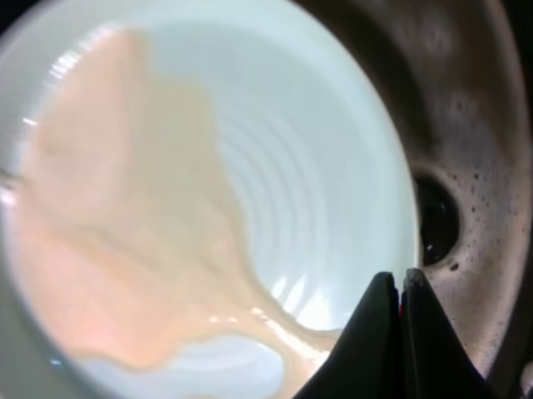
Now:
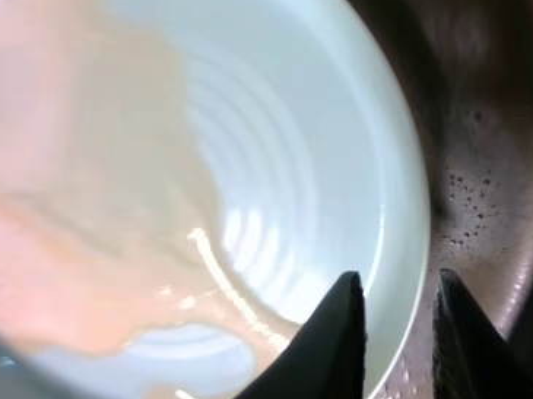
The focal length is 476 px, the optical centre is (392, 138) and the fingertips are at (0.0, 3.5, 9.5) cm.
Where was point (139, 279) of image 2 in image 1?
[182, 294]
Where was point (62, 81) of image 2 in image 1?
[125, 134]
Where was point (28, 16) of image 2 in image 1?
[94, 81]
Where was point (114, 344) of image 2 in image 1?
[160, 357]
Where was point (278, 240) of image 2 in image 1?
[295, 257]
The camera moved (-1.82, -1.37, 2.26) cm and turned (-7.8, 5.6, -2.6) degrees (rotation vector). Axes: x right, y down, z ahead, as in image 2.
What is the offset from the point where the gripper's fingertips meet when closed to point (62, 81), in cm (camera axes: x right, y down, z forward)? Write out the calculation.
Same point in image 1: (125, 134)
Lens distortion: small
Without the rotation = (125, 134) rotated by (7.8, -5.6, 2.6) degrees = (58, 52)
Disparity in y = 52 - 81 = -29 px
Pixels from centre = 52 - 138 = -86 px
Depth = (focal length × move down - pixels from centre × move ahead) / disparity = (476 × (-1.37) - (-86) × 2.26) / (-29) = (-652.12 - (-194.36)) / (-29) = -457.76 / (-29) = 15.8 cm
Right of the camera = (x - centre x) × depth / focal length = (62 - 392) × 15.8 / 476 = -11.0 cm
Down from the camera = (y - centre y) × depth / focal length = (81 - 138) × 15.8 / 476 = -1.9 cm
From the fingertips = (right, down, depth) - fingertips = (-11.0, -1.9, 15.8) - (0.0, 3.5, 9.5) = (-11.0, -5.4, 6.3) cm
If I closed now, would that point be between the fingertips? no
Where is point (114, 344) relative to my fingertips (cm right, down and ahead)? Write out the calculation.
Same point in image 1: (160, 357)
Lens distortion: small
Without the rotation = (160, 357) rotated by (7.8, -5.6, 2.6) degrees = (105, 281)
Disparity in y = 281 - 344 = -63 px
Pixels from centre = 281 - 138 = 143 px
Depth = (focal length × move down - pixels from centre × move ahead) / disparity = (476 × (-1.37) - 143 × 2.26) / (-63) = (-652.12 - 323.18) / (-63) = -975.3 / (-63) = 15.5 cm
Right of the camera ≈ -9.2 cm
Down from the camera ≈ 6.8 cm
From the fingertips = (right, down, depth) - fingertips = (-9.2, 6.8, 15.5) - (0.0, 3.5, 9.5) = (-9.2, 3.3, 6.0) cm
If I closed now, would that point be between the fingertips? no
